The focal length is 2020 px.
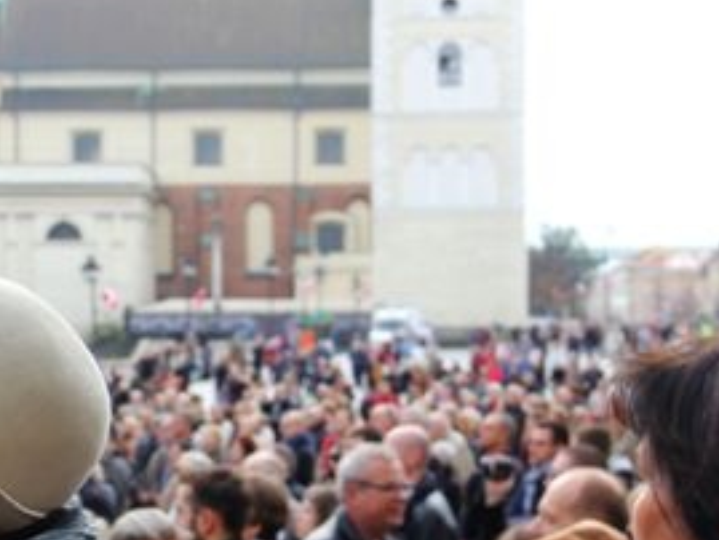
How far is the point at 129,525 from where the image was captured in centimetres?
593

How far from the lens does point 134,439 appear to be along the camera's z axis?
19.5 meters

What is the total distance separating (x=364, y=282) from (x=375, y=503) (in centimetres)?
6408

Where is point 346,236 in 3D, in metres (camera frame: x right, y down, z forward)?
(-0.50, -1.23, 74.75)

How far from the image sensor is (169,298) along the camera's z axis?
72.8 metres

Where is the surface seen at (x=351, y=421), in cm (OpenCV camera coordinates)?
(-8, 146, 1955)

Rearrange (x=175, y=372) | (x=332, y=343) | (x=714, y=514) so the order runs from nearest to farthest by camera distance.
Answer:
(x=714, y=514)
(x=175, y=372)
(x=332, y=343)

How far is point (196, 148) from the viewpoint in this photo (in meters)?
75.4

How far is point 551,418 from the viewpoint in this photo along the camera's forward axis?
1232 cm

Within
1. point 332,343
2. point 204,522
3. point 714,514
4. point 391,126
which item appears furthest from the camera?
point 391,126

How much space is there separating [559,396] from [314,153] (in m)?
53.8

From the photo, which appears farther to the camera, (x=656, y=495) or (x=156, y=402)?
(x=156, y=402)

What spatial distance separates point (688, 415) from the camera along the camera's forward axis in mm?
2418

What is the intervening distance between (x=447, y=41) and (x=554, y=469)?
6110cm

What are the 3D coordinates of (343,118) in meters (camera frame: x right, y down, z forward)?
(-0.61, -5.62, 75.77)

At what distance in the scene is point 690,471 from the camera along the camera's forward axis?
2.38 meters

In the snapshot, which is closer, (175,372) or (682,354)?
(682,354)

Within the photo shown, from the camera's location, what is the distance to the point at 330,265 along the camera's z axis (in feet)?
238

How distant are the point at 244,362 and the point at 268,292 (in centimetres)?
3186

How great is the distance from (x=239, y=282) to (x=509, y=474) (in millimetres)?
62382

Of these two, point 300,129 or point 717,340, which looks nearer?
point 717,340

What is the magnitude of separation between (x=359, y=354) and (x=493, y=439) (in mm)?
28553

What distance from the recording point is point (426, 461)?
1176 centimetres
